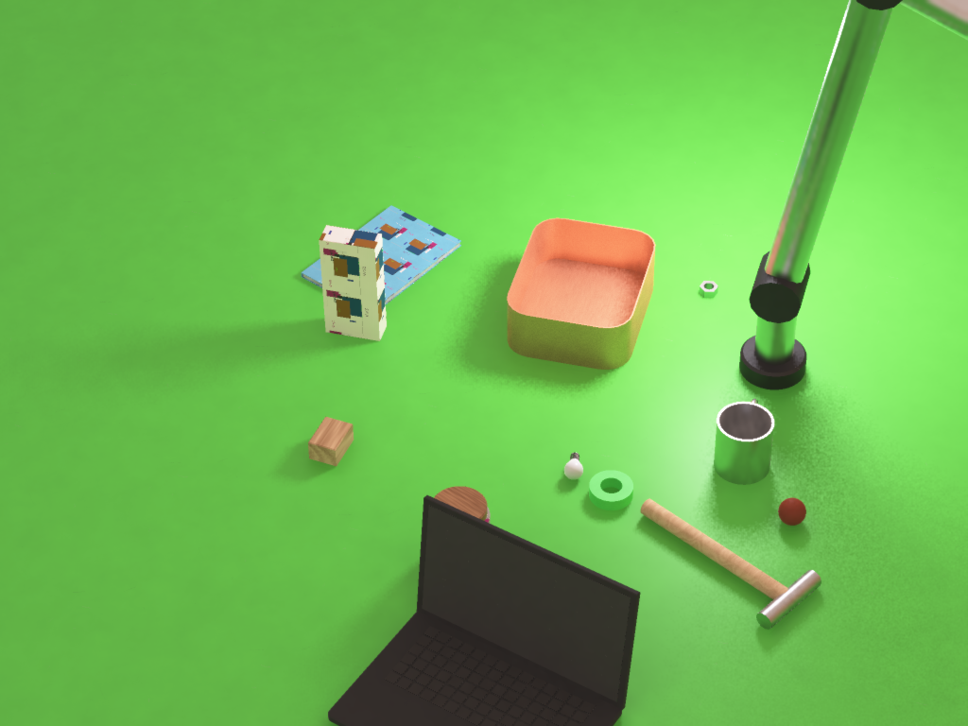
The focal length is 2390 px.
Can you tell how far the mug at <743, 442> is from the camera in feet?
Answer: 11.2 feet
If I'm looking through this camera, how far away is the spot at pixel <890, 469> in feet?
Answer: 11.5 feet
Camera-to-spot at pixel <511, 687> range in feet?
Answer: 10.4 feet
Camera-to-hammer at <738, 566> range in feet?
Answer: 10.9 feet
Which is nearer to the camera, would you say: the spot at pixel <428, 622> or the spot at pixel <8, 205>?
Answer: The spot at pixel <428, 622>
Estimate depth: the nut at <708, 289>. [feet]
Answer: 12.4 feet
How far is the spot at pixel <479, 233> from where the picture was taken in feet?
Answer: 12.9 feet
